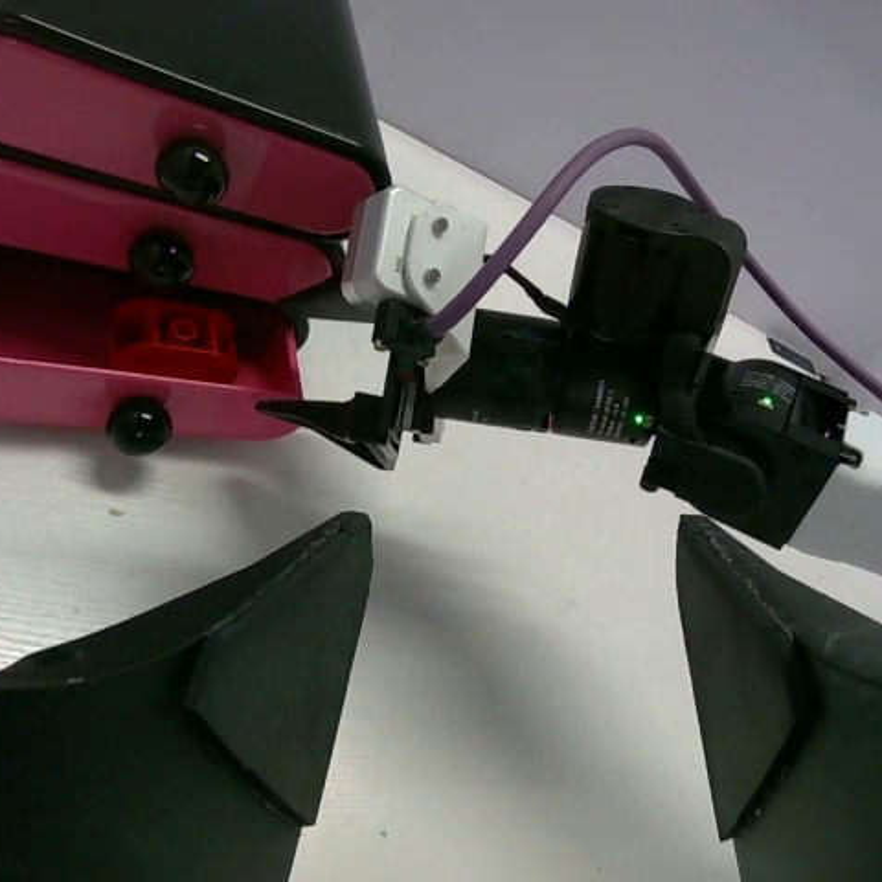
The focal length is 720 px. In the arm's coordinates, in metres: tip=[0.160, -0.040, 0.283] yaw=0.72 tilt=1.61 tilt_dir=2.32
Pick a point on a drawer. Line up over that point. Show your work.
Drawer: pixel (52, 105)
Where the gripper would land: (153, 821)
Error right in the image ≈ -0.156 m
Error up in the image ≈ 0.207 m
Image right, in the arm's axes = (cos(yaw), sin(yaw)) = (cos(0.72), sin(0.72)) = (0.752, 0.659)
Image up, in the arm's axes = (-sin(yaw), cos(yaw)) = (-0.659, 0.752)
Move = error right × image right + error up × image up = -0.156 × (0.752, 0.659) + 0.207 × (-0.659, 0.752) = (-0.254, 0.053) m
Target = tip + move = (0.160, -0.040) + (-0.254, 0.053) = (-0.094, 0.013) m
Distance to move = √((-0.254)² + 0.053²) = 0.259 m
Lined up before moving (within 0.02 m)? 0.259 ≥ 0.02, so no
